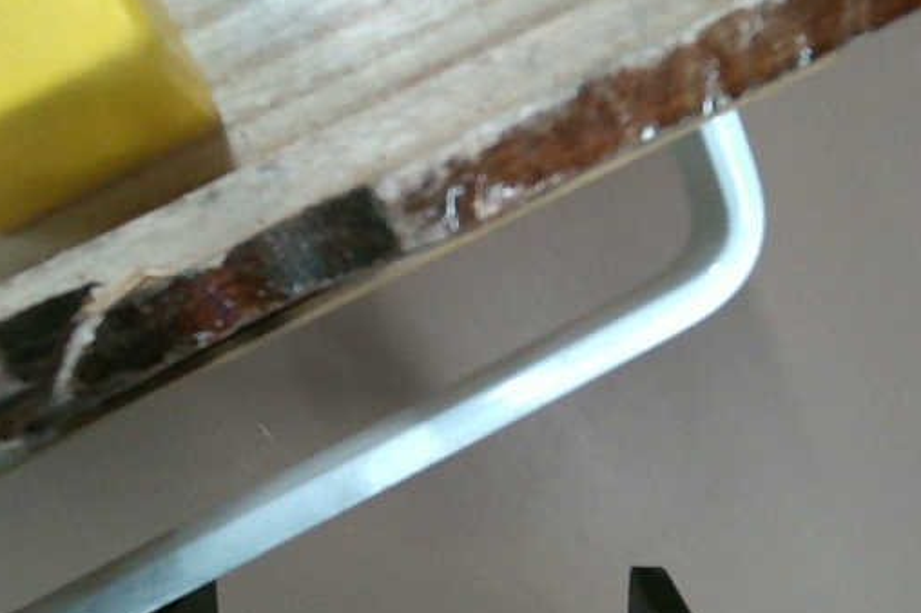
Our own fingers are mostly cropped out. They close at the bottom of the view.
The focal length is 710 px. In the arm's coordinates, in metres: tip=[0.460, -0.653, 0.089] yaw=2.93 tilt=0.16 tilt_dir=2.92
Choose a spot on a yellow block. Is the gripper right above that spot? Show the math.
Yellow block: at (37, 71)
Going straight down, the gripper lands at: (395, 488)
Offset right in the picture: about -0.046 m
Offset up in the picture: about 0.100 m
Picture right, in the arm's axes = (cos(yaw), sin(yaw)) = (cos(2.93), sin(2.93)) = (-0.978, 0.210)
Picture up, in the arm's axes = (-sin(yaw), cos(yaw)) = (-0.210, -0.978)
Move = offset right * picture right + offset up * picture up = -0.046 * (-0.978, 0.210) + 0.100 * (-0.210, -0.978) = (0.024, -0.107) m
New position = tip + move = (0.460, -0.653) + (0.024, -0.107) = (0.484, -0.760) m
Distance to move = sqrt(0.024^2 + (-0.107)^2) = 0.110 m
Lined up (within 0.02 m)? 0.110 >= 0.02, so no
